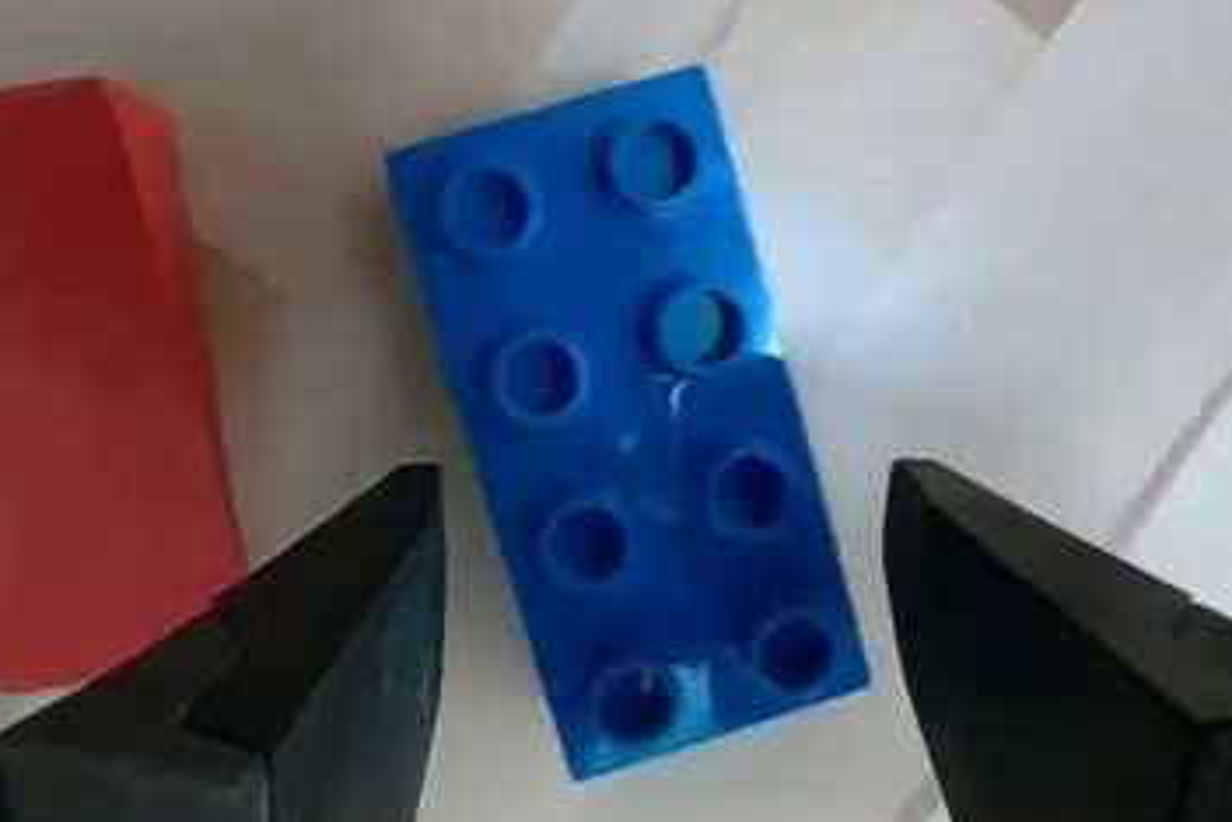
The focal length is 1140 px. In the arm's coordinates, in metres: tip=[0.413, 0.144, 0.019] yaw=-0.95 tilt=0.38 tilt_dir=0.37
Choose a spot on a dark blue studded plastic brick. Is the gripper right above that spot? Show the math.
Dark blue studded plastic brick: pixel (628, 421)
Spot straight below the gripper: (660, 517)
Gap right in the image ≈ -0.003 m
Gap up in the image ≈ 0.010 m
Image right, in the arm's axes = (cos(yaw), sin(yaw)) = (cos(-0.95), sin(-0.95)) = (0.582, -0.813)
Image up, in the arm's axes = (-sin(yaw), cos(yaw)) = (0.813, 0.582)
Move = gap right × image right + gap up × image up = -0.003 × (0.582, -0.813) + 0.010 × (0.813, 0.582) = (0.006, 0.008) m
Goal = tip + move = (0.413, 0.144) + (0.006, 0.008) = (0.419, 0.152) m
Distance to move = √(0.006² + 0.008²) = 0.010 m
Lined up (within 0.02 m)? 0.010 < 0.02, so yes
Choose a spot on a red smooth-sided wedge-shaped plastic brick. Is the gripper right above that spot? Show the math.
Red smooth-sided wedge-shaped plastic brick: pixel (19, 372)
Spot straight below the gripper: (660, 517)
Gap right in the image ≈ -0.060 m
Gap up in the image ≈ 0.014 m
Image right, in the arm's axes = (cos(yaw), sin(yaw)) = (cos(-0.95), sin(-0.95)) = (0.582, -0.813)
Image up, in the arm's axes = (-sin(yaw), cos(yaw)) = (0.813, 0.582)
Move = gap right × image right + gap up × image up = -0.060 × (0.582, -0.813) + 0.014 × (0.813, 0.582) = (-0.024, 0.057) m
Goal = tip + move = (0.413, 0.144) + (-0.024, 0.057) = (0.389, 0.201) m
Distance to move = √((-0.024)² + 0.057²) = 0.062 m
Lined up (within 0.02 m)? 0.062 ≥ 0.02, so no
